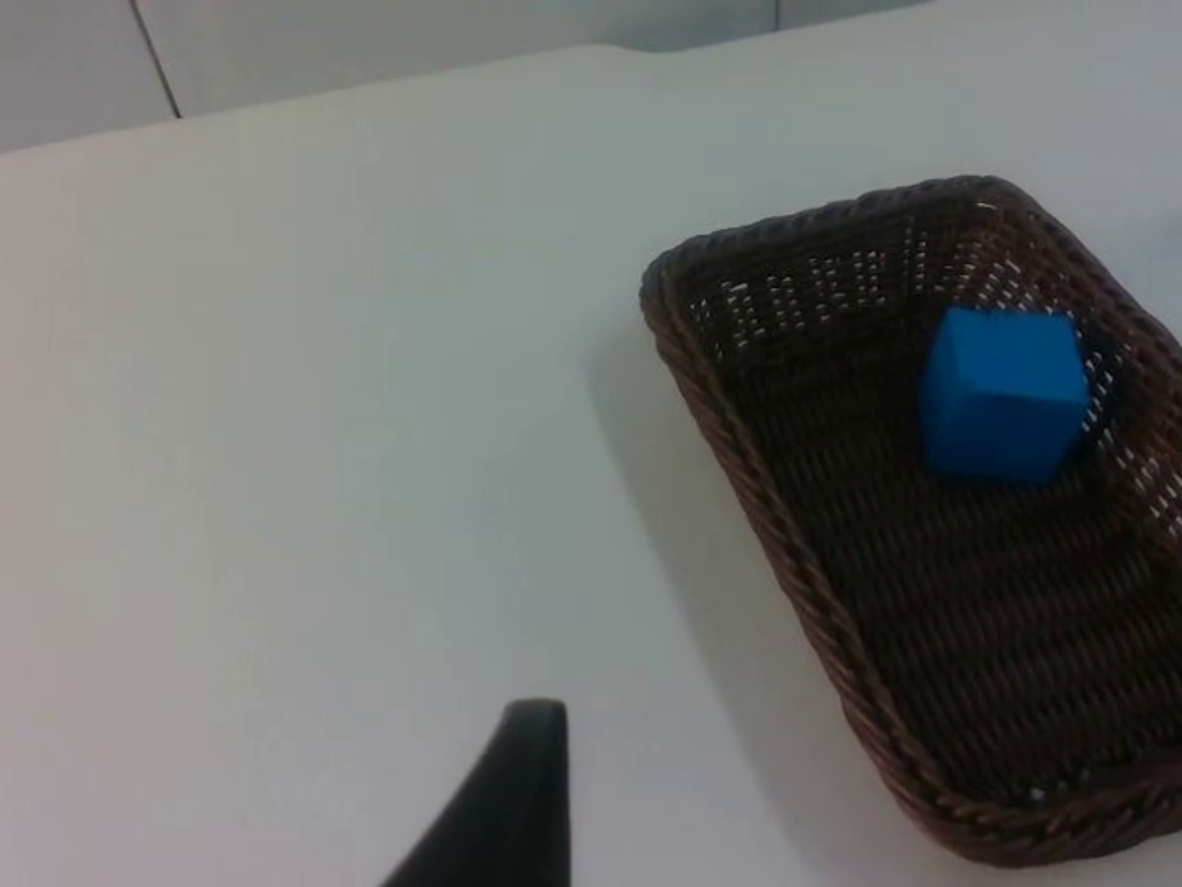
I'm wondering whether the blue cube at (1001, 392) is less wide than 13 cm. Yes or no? Yes
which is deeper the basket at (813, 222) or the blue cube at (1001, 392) The basket
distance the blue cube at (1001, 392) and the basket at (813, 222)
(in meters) Around 0.123 m
